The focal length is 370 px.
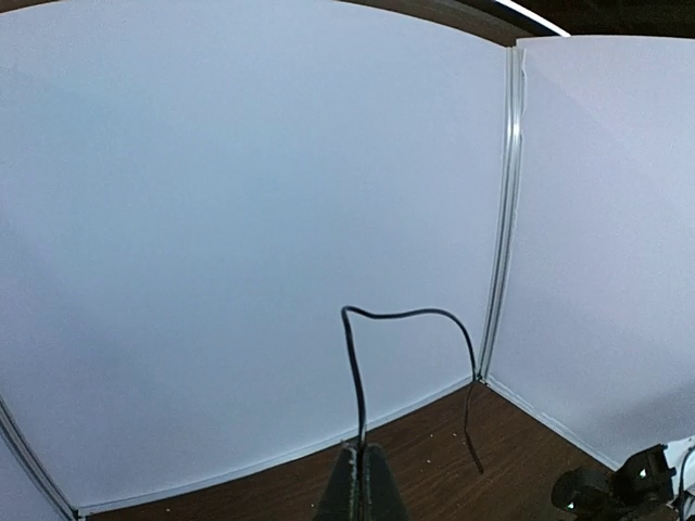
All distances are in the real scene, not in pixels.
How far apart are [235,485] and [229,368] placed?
286mm

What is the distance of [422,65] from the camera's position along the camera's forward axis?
0.664 m

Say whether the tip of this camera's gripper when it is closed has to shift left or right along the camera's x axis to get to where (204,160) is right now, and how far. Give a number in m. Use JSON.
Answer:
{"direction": "left", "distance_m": 0.238}

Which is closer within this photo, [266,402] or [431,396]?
[266,402]

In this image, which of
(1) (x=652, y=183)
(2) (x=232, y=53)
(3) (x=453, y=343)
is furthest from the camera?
(3) (x=453, y=343)

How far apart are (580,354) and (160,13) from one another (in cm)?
110.3

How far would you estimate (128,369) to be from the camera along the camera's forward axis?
54.2 cm

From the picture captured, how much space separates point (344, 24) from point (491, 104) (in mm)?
422

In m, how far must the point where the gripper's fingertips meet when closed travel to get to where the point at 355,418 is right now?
0.827

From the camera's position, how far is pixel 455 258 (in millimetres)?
872

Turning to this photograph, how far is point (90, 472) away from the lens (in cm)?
53.6

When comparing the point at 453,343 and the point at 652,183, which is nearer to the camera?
the point at 652,183

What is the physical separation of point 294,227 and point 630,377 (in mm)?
802

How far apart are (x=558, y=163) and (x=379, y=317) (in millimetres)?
559

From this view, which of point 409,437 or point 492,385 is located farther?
point 492,385

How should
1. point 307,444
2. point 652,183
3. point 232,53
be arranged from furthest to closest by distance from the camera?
point 307,444
point 652,183
point 232,53

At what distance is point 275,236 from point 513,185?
621mm

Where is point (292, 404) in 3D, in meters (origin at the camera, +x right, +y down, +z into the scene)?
(-0.138, 0.288, 0.746)

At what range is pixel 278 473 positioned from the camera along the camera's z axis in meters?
0.714

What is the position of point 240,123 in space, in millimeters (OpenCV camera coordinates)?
(-185, -235, 529)

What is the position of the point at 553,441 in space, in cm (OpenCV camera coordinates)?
(49.4, 42.8, 76.1)

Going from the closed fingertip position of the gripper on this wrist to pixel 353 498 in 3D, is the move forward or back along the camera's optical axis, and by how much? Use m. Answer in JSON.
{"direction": "back", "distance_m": 0.024}

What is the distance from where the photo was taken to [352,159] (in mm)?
652

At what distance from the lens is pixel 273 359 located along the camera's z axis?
69.1 cm

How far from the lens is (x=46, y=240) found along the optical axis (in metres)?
0.416

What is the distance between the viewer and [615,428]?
0.686 meters

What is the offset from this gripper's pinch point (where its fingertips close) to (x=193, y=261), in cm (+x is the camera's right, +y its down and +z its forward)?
(-26.7, -6.9, 46.4)
